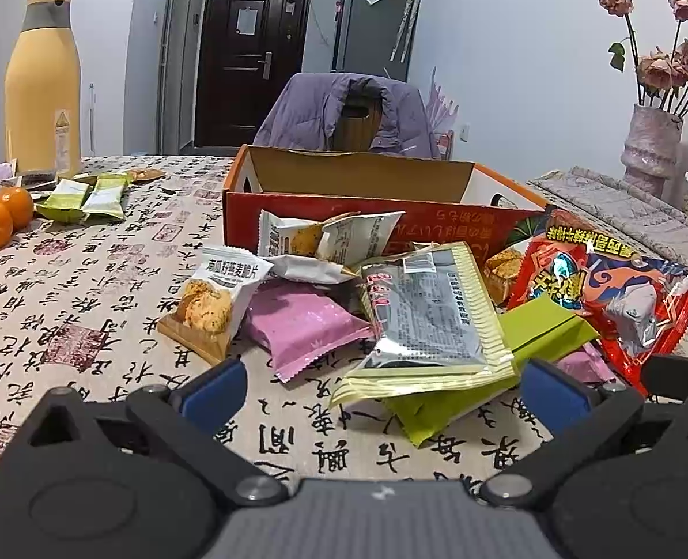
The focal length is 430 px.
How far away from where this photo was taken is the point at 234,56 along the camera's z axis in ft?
14.060

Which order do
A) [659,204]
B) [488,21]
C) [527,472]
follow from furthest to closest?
[488,21]
[659,204]
[527,472]

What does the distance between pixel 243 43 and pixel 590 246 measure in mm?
4925

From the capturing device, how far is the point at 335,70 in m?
3.053

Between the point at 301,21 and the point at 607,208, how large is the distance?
15.036 feet

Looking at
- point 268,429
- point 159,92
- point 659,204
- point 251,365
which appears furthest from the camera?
point 159,92

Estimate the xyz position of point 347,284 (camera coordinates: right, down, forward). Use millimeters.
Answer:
(3, 4, 339)

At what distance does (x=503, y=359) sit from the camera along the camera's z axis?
0.202 metres

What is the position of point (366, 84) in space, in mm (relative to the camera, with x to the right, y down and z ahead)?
(62, -619, 1275)

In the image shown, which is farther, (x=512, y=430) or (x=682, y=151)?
(x=682, y=151)

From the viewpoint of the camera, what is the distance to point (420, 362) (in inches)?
8.24

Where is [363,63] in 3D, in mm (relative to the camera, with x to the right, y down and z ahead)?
(125, -1625, 2970)

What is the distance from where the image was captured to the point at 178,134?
4091 millimetres

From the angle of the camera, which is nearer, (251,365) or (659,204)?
(251,365)

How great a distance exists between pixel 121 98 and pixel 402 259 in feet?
9.209

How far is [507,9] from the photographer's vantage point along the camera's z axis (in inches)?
60.63

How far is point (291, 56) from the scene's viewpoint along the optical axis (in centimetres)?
440.7

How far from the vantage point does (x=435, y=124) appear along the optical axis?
2462 millimetres

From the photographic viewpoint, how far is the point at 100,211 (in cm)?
43.7

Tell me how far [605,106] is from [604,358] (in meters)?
1.131

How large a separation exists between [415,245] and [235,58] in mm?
4802

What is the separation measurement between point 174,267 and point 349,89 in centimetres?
110.6

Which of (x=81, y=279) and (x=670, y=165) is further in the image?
(x=670, y=165)
